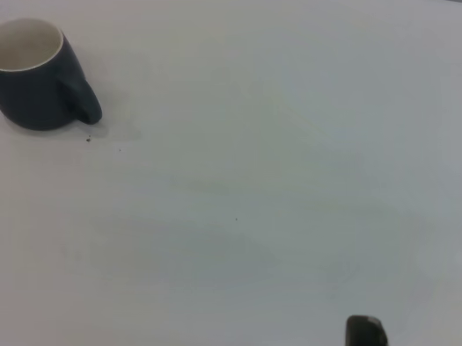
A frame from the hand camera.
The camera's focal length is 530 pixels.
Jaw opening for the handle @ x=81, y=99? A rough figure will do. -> 28 millimetres
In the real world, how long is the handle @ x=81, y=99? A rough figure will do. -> 55 millimetres
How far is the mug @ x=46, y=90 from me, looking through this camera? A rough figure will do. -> 531 millimetres
